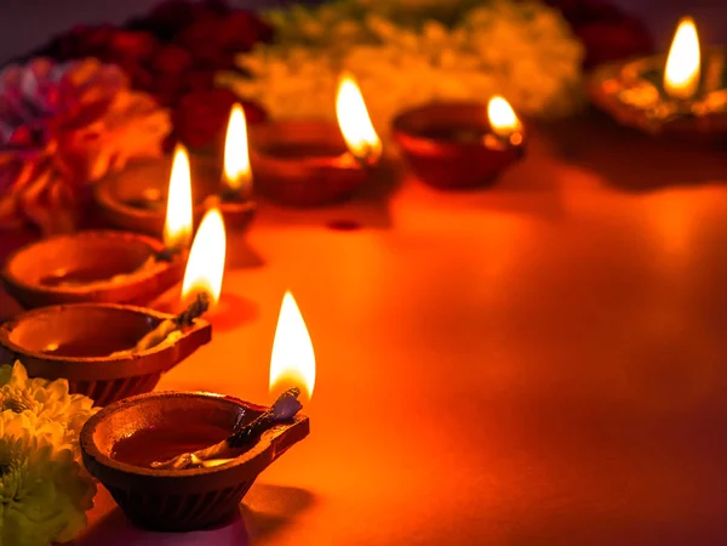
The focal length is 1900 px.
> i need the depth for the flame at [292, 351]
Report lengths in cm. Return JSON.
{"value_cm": 59.6}
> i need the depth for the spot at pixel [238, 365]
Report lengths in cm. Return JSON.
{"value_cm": 67.1}
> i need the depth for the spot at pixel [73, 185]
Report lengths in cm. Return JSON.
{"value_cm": 78.5}
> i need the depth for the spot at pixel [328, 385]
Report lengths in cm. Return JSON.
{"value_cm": 65.9}
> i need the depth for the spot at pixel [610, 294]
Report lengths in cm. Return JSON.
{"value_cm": 74.3}
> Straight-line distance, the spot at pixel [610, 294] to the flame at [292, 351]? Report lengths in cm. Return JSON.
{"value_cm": 18.9}
